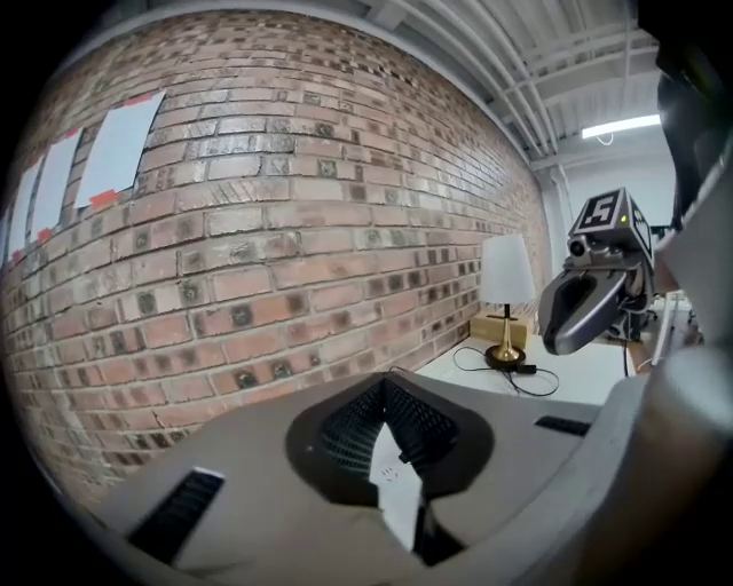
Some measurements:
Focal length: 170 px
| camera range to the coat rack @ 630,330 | Not found. |
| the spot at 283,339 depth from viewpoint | 31.3 cm. |
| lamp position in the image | 506,275 |
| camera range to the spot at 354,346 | 39.6 cm. |
